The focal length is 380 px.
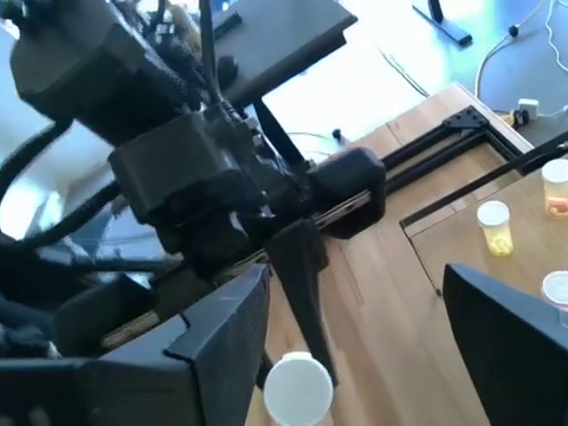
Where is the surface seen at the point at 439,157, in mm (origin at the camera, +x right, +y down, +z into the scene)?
(272, -96, 643)

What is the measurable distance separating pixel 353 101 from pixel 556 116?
1.12 m

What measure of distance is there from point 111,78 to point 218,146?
5.0 centimetres

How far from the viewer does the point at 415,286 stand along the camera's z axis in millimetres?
544

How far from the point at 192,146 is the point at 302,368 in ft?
0.34

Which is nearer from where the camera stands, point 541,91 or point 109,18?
point 109,18

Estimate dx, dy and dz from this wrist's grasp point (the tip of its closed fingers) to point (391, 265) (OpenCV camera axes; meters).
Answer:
(0.146, 0.064, 0.479)

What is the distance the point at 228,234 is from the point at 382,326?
16.15 inches

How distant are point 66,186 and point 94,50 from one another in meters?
3.96

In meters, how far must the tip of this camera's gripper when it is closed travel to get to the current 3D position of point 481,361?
0.04

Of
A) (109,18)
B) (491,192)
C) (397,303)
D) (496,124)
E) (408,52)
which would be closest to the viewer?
(109,18)

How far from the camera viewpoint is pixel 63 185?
142.96 inches

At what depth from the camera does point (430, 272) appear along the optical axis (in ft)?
1.28

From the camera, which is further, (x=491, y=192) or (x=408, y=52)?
(x=408, y=52)

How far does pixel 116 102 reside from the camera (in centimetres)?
17.5

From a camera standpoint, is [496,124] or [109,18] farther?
[496,124]

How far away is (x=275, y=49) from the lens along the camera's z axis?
923mm

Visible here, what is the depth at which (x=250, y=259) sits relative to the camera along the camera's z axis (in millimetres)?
206

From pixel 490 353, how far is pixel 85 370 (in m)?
0.08

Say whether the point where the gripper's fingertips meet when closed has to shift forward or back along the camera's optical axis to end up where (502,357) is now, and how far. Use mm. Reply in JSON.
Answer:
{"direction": "back", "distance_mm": 34}

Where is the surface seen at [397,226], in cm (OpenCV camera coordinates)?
(18.9, 2.3, 62.3)

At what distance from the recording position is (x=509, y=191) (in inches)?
15.40

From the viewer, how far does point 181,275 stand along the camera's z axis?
204mm

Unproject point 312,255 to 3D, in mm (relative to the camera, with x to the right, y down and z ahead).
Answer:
(16, 22, 203)

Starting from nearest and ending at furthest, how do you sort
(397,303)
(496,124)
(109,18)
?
1. (109,18)
2. (397,303)
3. (496,124)

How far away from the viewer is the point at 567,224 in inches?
13.34

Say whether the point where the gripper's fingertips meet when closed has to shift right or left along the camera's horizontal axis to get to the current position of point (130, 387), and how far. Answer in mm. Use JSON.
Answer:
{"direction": "left", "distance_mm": 40}
